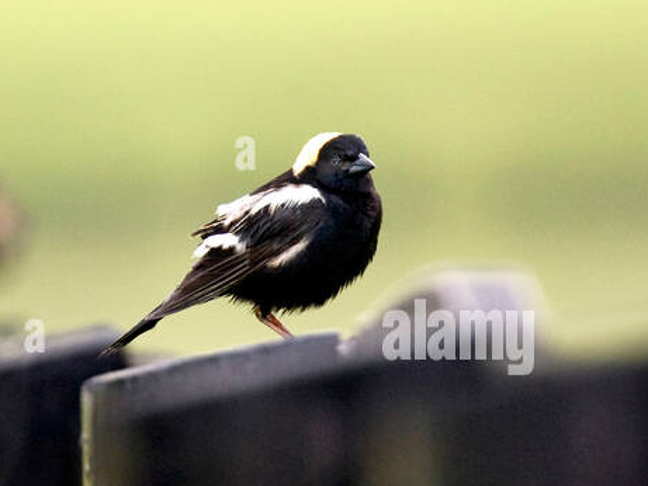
### distance from camera to the spot at <315, 374>, in cm?
103 cm.

### What's the z-distance of the black and white bird located at <283, 238> from the camera, in cm?
121 cm.

### What's the extra depth of the spot at <339, 218> beyond the spot at <190, 396>, in cm?
19 cm.

### What is the depth value of the spot at <319, 191>, in cm?
122 cm.

### What distance separates the spot at <319, 191> from the black and white bird located at <283, 238>, in cm?
3 cm.

